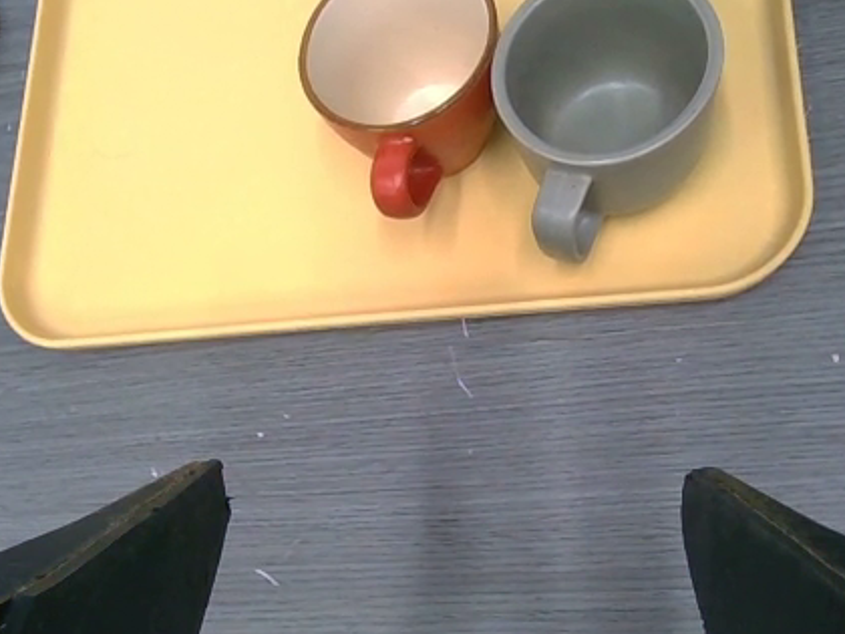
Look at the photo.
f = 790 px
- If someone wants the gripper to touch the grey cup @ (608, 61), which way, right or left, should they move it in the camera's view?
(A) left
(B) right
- B
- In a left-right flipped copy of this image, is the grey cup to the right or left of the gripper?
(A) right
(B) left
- B
